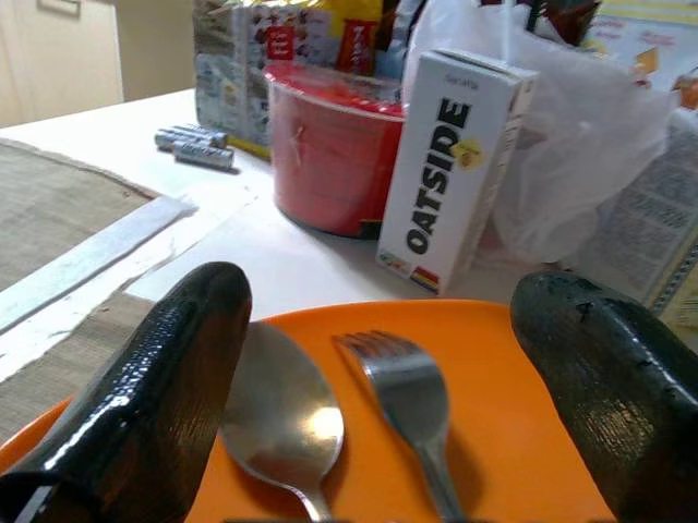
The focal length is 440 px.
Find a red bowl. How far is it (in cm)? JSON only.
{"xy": [327, 148], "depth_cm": 24.4}
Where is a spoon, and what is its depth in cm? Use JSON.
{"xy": [280, 412], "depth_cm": 14.0}
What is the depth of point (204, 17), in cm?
34.8
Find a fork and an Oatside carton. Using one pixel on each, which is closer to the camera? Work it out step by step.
Fork: pixel (409, 402), depth ≈ 14.3 cm
Oatside carton: pixel (454, 169), depth ≈ 19.8 cm
Depths: 14.3 < 19.8
Closer: fork
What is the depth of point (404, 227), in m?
0.228
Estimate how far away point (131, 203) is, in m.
0.264
